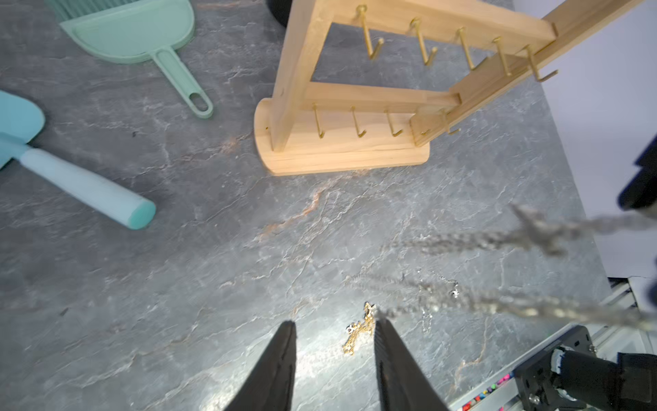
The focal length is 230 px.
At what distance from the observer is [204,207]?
238 millimetres

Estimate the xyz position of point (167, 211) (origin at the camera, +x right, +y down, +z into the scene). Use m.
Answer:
(-0.161, 0.008, 0.226)

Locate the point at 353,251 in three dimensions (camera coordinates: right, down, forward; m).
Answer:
(0.028, 0.057, 0.287)

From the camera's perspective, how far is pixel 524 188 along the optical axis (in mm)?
438

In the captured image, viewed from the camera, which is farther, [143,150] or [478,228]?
[478,228]

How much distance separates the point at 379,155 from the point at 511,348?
336 mm

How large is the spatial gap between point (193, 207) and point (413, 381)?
0.786 ft

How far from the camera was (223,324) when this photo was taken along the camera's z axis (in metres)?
0.224

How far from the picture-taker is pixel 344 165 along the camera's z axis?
297 millimetres

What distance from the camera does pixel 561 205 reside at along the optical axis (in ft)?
1.547

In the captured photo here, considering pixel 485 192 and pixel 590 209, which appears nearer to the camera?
pixel 485 192

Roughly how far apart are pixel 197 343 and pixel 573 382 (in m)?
0.501

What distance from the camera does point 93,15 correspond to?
229mm

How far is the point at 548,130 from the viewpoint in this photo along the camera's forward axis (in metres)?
0.512

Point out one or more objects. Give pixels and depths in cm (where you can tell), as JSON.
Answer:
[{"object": "blue trowel", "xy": [71, 178], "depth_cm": 18.4}, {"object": "gold chain", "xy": [356, 331]}, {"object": "green dustpan", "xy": [136, 31], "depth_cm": 24.2}, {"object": "table", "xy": [178, 285], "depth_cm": 21.8}]

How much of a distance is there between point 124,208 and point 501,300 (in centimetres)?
48.7

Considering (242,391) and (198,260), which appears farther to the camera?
(198,260)

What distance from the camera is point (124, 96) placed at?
23.3 centimetres
